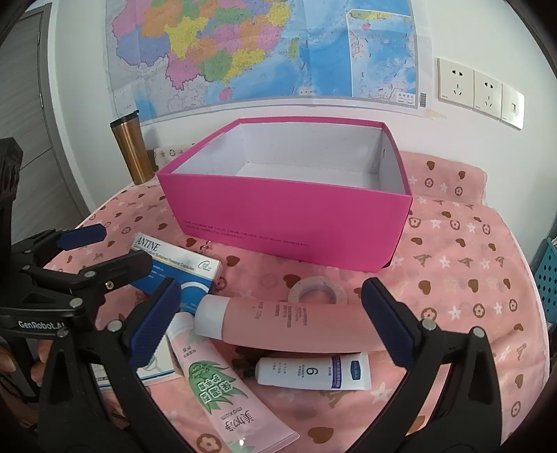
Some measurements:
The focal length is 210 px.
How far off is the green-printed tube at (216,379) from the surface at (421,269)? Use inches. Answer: That's roughly 9.4 in.
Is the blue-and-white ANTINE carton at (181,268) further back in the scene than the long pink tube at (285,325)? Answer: yes
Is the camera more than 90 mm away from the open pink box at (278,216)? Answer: yes
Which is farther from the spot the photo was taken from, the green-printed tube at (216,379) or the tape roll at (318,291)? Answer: The tape roll sits farther back.
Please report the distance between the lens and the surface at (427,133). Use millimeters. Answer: About 309 mm.
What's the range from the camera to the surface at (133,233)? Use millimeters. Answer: I'd estimate 321 mm.
